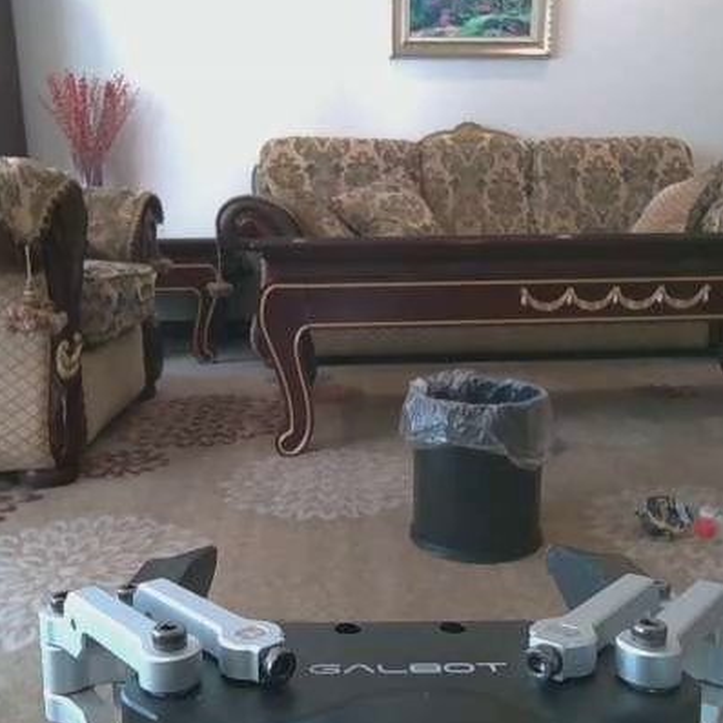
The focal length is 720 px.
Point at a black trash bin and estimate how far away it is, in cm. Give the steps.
Location: (476, 430)
Endpoints: (414, 467), (541, 467)
Apparent size = 541 - 414 = 127 px
True size ≈ 20.7 cm
Distance = focal length × true size / apparent size = 720 × 20.7 / 127 = 117.4 cm
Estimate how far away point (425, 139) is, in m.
3.49
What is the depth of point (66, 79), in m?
3.28
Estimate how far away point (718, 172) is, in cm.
297.8
